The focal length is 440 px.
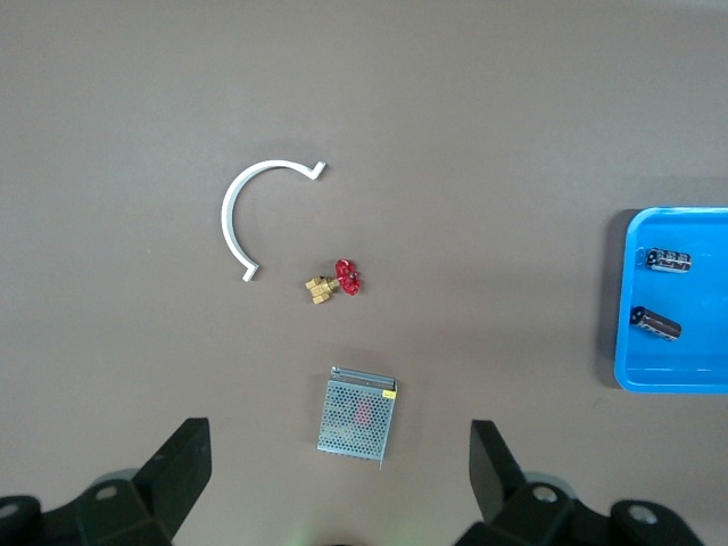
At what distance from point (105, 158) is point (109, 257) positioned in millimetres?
143

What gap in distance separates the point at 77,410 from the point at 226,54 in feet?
1.920

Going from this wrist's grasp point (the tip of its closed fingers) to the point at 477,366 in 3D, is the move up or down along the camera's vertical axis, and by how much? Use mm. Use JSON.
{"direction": "down", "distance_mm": 71}

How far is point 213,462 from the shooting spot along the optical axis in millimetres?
695

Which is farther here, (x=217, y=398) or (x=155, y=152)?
(x=217, y=398)

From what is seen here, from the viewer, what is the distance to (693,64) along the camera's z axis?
588mm

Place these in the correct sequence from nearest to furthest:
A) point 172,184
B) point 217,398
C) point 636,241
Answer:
point 636,241
point 172,184
point 217,398

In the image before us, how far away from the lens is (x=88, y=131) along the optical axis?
2.046 ft

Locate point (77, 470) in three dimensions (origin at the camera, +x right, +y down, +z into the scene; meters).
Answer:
(-0.466, 0.310, 0.703)

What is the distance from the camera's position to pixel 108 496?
10.3cm

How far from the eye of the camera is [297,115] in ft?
2.008

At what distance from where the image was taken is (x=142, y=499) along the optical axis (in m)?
0.109

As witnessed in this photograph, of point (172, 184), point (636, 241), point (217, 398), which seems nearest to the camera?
point (636, 241)

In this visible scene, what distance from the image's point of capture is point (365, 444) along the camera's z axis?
25.50 inches

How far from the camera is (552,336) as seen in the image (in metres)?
0.649

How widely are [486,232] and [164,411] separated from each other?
56.1cm

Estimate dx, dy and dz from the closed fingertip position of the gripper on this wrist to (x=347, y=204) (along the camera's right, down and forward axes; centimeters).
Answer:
(-1.8, -16.7, 46.4)

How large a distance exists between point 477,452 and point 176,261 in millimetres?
604

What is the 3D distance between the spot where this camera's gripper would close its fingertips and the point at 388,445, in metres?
0.555

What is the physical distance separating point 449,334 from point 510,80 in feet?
1.200

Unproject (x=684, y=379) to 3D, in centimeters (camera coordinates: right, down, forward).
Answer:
(46.2, 14.8, 63.7)

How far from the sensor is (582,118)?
60.2 centimetres

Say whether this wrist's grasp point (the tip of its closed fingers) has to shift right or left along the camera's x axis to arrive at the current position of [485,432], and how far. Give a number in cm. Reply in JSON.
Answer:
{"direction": "right", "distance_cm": 4.7}

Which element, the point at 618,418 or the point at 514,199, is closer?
the point at 514,199

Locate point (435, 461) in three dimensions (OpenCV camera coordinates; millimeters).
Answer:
(105, 285, 683)

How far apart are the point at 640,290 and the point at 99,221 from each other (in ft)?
2.608

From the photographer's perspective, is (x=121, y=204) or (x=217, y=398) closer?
(x=121, y=204)
